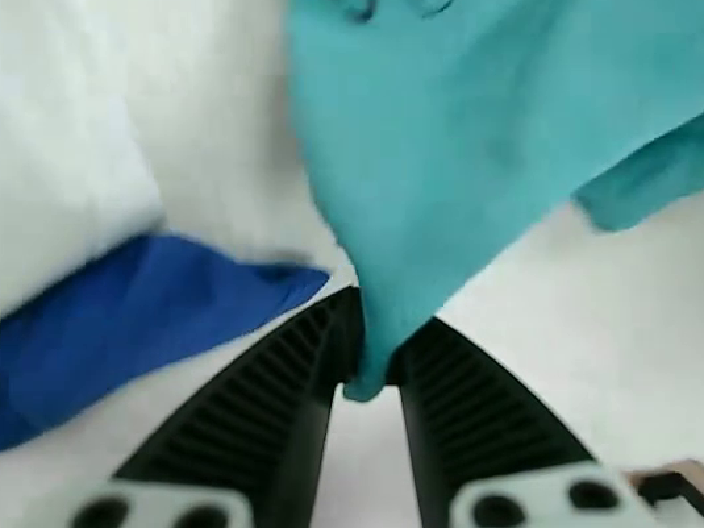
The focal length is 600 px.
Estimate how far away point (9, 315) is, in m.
0.190
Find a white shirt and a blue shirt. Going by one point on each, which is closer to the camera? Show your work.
White shirt: pixel (45, 157), depth ≈ 20.3 cm
Blue shirt: pixel (98, 329), depth ≈ 18.1 cm
Comparison: 18.1 < 20.3
Answer: blue shirt
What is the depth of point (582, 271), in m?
0.199
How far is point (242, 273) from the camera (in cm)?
18.1
